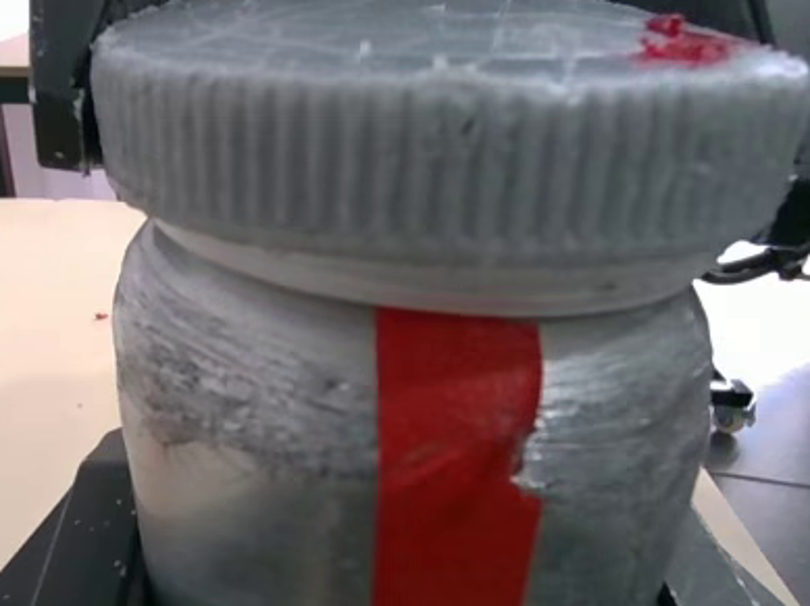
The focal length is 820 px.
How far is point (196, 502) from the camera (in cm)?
5.8
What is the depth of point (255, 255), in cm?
5.3
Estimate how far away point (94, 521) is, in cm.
6.9
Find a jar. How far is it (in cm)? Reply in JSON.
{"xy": [398, 571], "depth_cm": 5.5}
